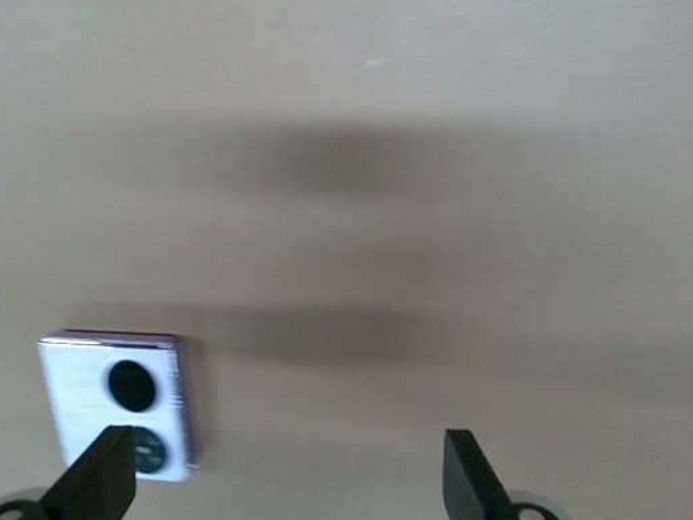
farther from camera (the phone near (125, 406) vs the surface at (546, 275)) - The phone near (125, 406).
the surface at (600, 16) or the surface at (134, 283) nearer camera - The surface at (600, 16).
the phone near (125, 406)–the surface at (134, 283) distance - 0.068 m.
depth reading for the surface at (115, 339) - 0.273 m.
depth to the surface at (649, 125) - 0.215 m.
